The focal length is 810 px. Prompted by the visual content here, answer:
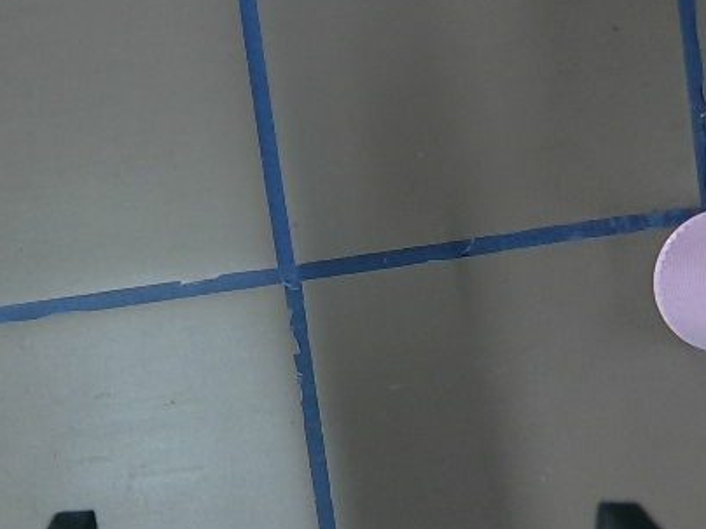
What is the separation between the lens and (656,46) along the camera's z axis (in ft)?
1.541

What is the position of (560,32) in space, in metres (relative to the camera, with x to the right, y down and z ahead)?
(0.116, -0.131, 0.465)

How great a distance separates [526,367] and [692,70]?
7.57 inches

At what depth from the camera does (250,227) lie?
462mm

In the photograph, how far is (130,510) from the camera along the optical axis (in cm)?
47.2

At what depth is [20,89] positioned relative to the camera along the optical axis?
0.445 metres

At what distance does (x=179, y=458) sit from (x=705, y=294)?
297mm

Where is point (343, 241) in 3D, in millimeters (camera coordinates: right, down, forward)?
(-6, -13, 467)

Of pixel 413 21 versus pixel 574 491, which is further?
pixel 574 491

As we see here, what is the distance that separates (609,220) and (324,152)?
0.167 meters

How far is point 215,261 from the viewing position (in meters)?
0.463

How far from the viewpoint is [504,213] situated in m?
0.472

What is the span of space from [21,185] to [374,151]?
0.669 ft

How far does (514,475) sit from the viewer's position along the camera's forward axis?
48.7 cm

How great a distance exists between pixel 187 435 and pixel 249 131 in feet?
0.592

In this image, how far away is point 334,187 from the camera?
464 mm

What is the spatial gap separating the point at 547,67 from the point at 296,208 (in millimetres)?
163

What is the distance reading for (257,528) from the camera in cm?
47.9

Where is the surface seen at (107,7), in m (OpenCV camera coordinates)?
(-0.139, -0.146, 0.445)
